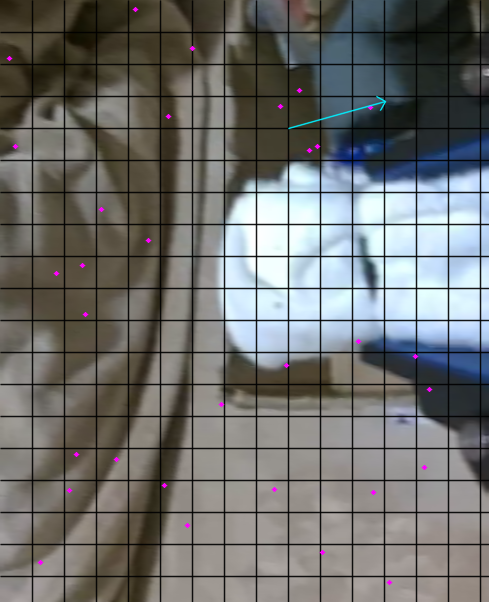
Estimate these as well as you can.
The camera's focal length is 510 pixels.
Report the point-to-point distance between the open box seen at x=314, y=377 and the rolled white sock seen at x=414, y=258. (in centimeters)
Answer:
14 centimetres
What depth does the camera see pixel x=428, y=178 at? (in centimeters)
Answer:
10 centimetres
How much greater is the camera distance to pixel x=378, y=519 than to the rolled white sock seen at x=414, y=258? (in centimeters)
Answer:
12 centimetres
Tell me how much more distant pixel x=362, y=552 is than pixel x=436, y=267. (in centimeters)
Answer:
12 centimetres
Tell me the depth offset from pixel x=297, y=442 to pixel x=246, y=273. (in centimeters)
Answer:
-13 centimetres
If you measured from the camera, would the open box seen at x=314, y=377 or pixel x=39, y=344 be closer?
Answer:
the open box seen at x=314, y=377
